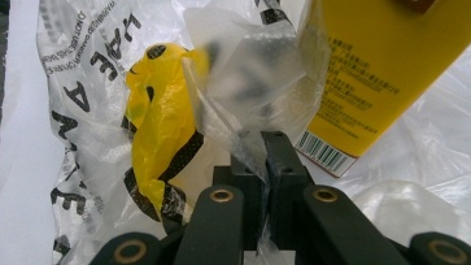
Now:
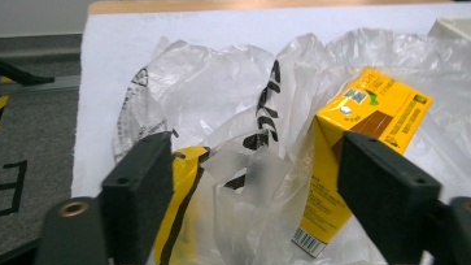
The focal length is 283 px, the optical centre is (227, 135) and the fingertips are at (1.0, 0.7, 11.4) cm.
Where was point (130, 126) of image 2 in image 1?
[64, 15]
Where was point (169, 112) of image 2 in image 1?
out of view
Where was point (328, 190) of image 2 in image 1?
[368, 65]
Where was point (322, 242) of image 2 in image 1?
[350, 155]
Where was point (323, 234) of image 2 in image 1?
[354, 144]
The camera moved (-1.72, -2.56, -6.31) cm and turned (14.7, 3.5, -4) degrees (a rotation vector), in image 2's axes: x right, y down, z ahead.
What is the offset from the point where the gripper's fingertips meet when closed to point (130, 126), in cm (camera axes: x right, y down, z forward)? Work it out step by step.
Match in image 1: (64, 15)
Lens distortion: small
Corrected for the turn = (64, 15) rotated by (-14.7, -3.5, 4) degrees = (60, 80)
Disparity in x = 60 - 130 = -70 px
Pixels from centre = 60 - 227 = -167 px
Depth = (focal length * move right - pixels from centre * move ahead) / disparity = (283 * (-1.72) - (-167) * (-6.31)) / (-70) = (-486.76 - 1053.77) / (-70) = -1540.53 / (-70) = 22.0 cm
Right of the camera = (x - centre x) * depth / focal length = (130 - 227) * 22.0 / 283 = -7.5 cm
Down from the camera = (y - centre y) * depth / focal length = (126 - 135) * 22.0 / 283 = -0.7 cm
Offset = (right, down, depth) - fingertips = (-7.5, -0.7, 22.0) - (1.0, 0.7, 11.4) = (-8.5, -1.4, 10.6) cm
Would the fingertips close on that exact spot? no
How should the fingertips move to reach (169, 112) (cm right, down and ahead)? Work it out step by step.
Match in image 1: out of view, so can't triangulate
Depth ~ 23.3 cm
Right of the camera = (x - centre x) * depth / focal length = (169 - 227) * 23.3 / 283 = -4.8 cm
Down from the camera = (y - centre y) * depth / focal length = (112 - 135) * 23.3 / 283 = -1.9 cm
Offset = (right, down, depth) - fingertips = (-4.8, -1.9, 23.3) - (1.0, 0.7, 11.4) = (-5.8, -2.6, 11.9) cm
Would the fingertips close on that exact spot? no
